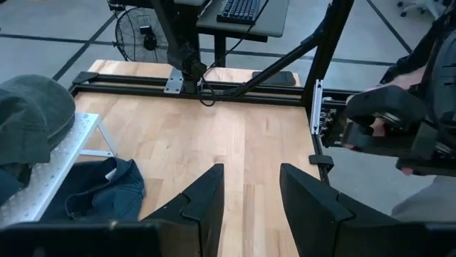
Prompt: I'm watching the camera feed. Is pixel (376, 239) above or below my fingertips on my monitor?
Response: below

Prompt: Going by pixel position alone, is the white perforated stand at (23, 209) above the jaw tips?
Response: no

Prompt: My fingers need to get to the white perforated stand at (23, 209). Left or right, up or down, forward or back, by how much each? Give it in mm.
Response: left: 324 mm; down: 174 mm; forward: 187 mm

